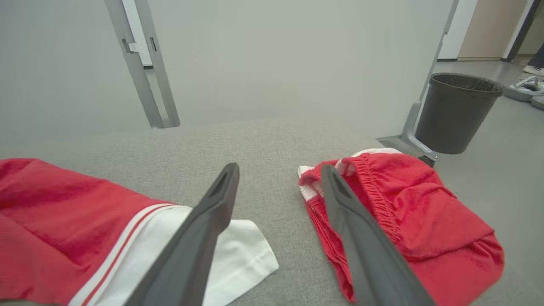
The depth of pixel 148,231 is 163mm.
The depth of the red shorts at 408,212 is 186mm.
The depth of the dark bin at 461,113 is 858mm.
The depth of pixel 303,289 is 165mm.
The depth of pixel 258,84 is 666mm.
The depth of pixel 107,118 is 631mm.
